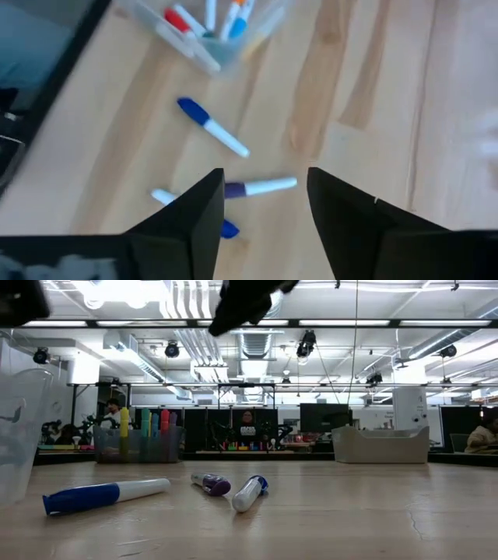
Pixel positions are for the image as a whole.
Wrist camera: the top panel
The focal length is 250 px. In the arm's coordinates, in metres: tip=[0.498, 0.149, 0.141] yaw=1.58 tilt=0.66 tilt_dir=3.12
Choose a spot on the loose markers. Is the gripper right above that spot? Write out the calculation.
Loose markers: at (213, 128)
Spot straight below the gripper: (255, 201)
Gap right in the image ≈ -0.041 m
Gap up in the image ≈ 0.070 m
Image right, in the arm's axes = (cos(yaw), sin(yaw)) = (cos(1.58), sin(1.58)) = (-0.009, 1.000)
Image up, in the arm's axes = (-sin(yaw), cos(yaw)) = (-1.000, -0.009)
Move = gap right × image right + gap up × image up = -0.041 × (-0.009, 1.000) + 0.070 × (-1.000, -0.009) = (-0.070, -0.042) m
New position = tip + move = (0.498, 0.149) + (-0.070, -0.042) = (0.428, 0.107) m
Length of the move = √((-0.070)² + (-0.042)²) = 0.082 m
Lined up (within 0.02 m)? 0.082 ≥ 0.02, so no
